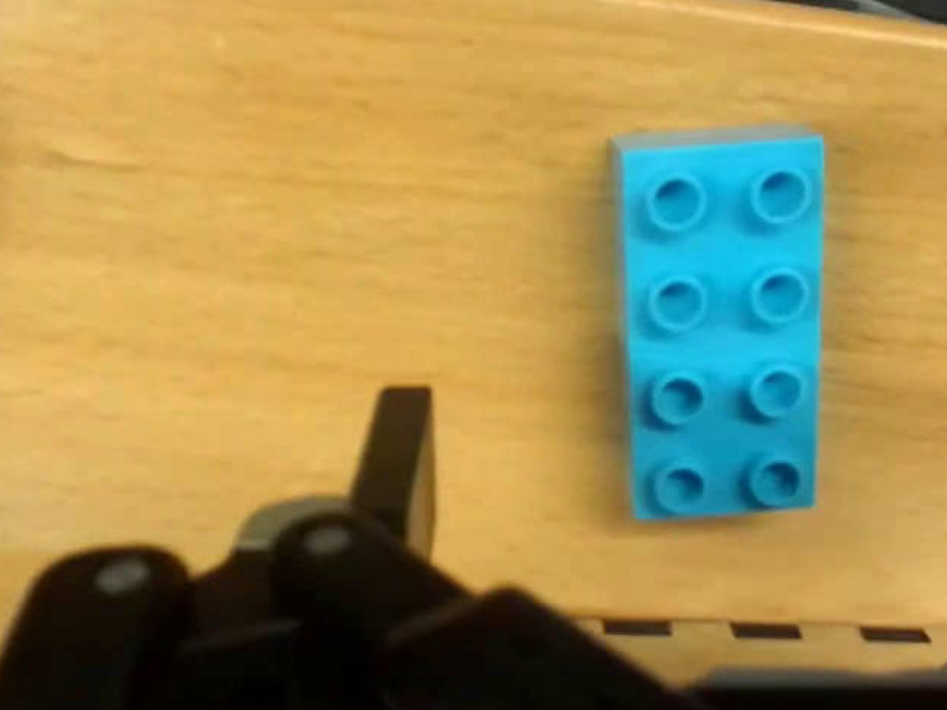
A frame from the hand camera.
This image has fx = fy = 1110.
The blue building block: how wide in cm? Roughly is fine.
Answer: 4 centimeters
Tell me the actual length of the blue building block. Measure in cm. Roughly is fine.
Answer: 8 centimeters
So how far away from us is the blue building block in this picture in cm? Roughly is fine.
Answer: 21 centimeters
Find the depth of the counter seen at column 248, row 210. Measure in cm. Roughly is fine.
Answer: 22 centimeters
